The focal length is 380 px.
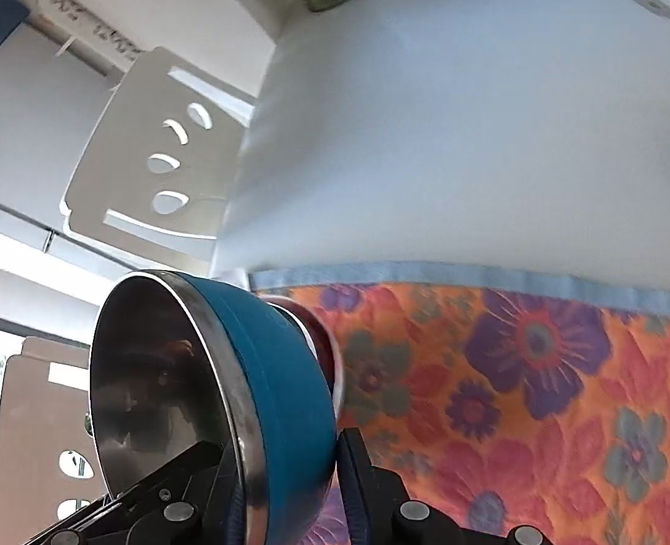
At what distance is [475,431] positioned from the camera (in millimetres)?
242

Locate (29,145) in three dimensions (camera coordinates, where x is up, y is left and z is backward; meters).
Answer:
(0.340, 0.686, -0.647)

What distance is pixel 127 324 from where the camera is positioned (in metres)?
0.14

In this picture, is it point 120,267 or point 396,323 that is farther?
point 120,267

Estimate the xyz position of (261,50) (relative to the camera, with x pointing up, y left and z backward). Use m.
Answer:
(0.412, 0.117, -0.604)

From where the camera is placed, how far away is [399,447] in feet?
0.85

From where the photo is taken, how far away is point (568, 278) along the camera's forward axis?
0.26 meters

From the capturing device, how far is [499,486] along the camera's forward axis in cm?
21.8

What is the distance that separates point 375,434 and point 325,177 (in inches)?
10.55

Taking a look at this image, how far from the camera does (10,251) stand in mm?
715

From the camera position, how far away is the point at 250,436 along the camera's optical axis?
8.1 centimetres

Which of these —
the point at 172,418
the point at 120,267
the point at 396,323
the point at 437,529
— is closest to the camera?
the point at 437,529

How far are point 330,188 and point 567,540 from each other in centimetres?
38.4

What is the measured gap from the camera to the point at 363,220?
0.36m

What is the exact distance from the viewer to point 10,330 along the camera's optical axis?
1.10 meters

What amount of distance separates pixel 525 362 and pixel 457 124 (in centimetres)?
25.0

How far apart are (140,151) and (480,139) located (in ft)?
1.39

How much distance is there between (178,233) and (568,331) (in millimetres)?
463

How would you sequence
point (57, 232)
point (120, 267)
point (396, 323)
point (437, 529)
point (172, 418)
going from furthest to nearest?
point (120, 267)
point (57, 232)
point (396, 323)
point (172, 418)
point (437, 529)

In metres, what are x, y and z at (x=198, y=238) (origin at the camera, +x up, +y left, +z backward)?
(0.051, 0.186, -0.506)

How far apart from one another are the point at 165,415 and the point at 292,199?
0.31m

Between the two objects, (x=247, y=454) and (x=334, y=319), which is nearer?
(x=247, y=454)

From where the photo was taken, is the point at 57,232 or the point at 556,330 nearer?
the point at 556,330
